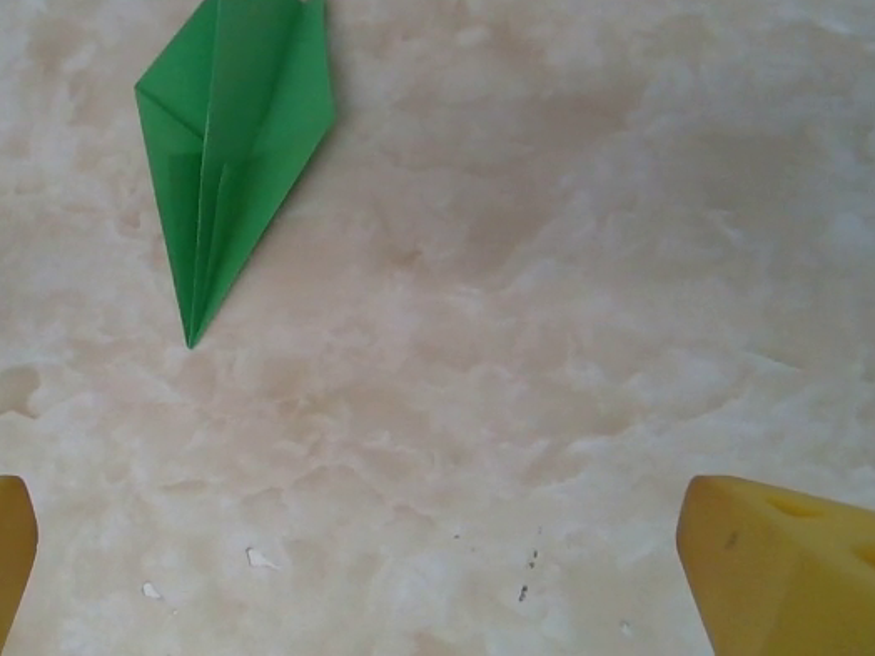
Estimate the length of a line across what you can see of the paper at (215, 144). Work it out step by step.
Physical size ≈ 9.7 cm
Edges: (135, 95), (289, 190)
Size in pixels = √((289 − 135)² + (190 − 95)²) = 181 px
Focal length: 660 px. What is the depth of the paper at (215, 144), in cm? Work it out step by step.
Distance = focal length × physical size ÷ size in pixels = 660 × 9.7 ÷ 181 = 35.4 cm
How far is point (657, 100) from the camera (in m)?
0.324
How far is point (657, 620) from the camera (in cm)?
25.5
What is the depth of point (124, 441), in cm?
31.9
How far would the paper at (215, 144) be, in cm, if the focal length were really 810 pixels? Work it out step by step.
Distance = focal length × physical size ÷ size in pixels = 810 × 9.7 ÷ 181 = 43.4 cm
